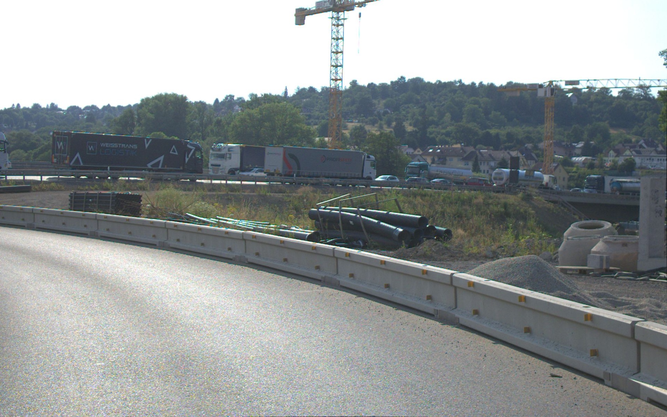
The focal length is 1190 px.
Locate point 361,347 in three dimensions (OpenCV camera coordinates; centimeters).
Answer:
(28, 130, 1090)

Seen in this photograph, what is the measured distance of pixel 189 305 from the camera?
14.2m

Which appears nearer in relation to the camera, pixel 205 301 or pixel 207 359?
pixel 207 359

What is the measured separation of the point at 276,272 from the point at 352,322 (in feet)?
18.6

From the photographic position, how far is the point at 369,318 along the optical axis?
42.2 feet

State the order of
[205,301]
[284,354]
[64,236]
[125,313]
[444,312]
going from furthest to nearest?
[64,236]
[205,301]
[125,313]
[444,312]
[284,354]

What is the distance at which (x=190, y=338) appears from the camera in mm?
11391

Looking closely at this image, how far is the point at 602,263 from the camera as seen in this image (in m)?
23.6

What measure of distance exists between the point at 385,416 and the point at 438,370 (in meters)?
1.75

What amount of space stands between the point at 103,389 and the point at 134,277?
29.7 ft

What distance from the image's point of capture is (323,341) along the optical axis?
36.7 feet

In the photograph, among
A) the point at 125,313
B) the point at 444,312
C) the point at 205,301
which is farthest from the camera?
the point at 205,301

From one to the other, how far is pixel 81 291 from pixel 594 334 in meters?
8.59

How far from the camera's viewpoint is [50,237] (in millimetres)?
26548

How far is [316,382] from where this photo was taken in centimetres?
907

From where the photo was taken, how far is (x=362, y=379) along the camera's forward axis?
9.15 metres

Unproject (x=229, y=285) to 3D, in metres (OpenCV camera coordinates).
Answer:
(-1.41, 1.11, 16.43)

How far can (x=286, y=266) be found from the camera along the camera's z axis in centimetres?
1828

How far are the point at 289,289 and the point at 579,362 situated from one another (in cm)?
701

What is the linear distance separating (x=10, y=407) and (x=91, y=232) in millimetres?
19991

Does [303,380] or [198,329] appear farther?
[198,329]

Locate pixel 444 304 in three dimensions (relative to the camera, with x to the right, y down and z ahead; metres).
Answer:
(1.21, 1.07, 12.82)

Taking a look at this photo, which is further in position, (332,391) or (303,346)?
(303,346)
